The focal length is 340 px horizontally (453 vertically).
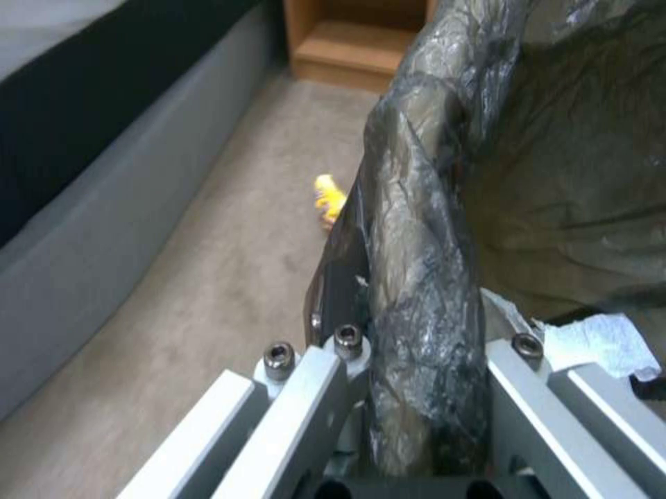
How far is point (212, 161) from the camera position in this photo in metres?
0.839

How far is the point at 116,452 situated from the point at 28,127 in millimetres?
363

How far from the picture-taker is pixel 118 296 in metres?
0.631

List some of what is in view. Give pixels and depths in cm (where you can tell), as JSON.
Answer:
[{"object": "yellow scrap", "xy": [329, 197], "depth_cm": 72.6}, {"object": "dark bag liner", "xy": [417, 278]}]

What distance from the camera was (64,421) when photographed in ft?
1.754

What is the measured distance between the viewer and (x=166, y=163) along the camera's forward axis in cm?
67.0

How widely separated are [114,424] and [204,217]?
1.159ft

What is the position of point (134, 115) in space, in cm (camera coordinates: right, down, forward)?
(-34.1, -18.3, 58.1)

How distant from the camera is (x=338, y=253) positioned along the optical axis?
0.515 ft

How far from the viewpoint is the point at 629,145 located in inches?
7.68

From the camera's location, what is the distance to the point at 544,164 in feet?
0.688

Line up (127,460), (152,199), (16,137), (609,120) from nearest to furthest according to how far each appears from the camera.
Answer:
(609,120)
(16,137)
(127,460)
(152,199)

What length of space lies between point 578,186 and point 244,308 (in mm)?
537

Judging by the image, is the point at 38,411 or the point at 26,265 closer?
the point at 26,265

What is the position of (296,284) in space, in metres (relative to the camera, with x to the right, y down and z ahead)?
(-0.068, 0.042, 0.654)

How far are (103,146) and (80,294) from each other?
0.619 feet

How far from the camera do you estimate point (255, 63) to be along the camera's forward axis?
3.149 ft

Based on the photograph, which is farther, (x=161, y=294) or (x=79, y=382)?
(x=161, y=294)
